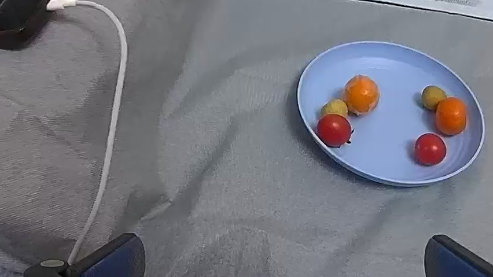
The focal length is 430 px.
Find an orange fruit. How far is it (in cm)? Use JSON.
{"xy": [362, 93], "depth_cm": 41.7}
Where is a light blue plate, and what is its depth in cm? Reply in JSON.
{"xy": [378, 153], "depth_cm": 40.8}
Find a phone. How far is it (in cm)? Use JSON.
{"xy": [2, 15], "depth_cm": 25.2}
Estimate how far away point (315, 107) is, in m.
0.431
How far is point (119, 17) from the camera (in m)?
0.322
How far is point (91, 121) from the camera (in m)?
0.280
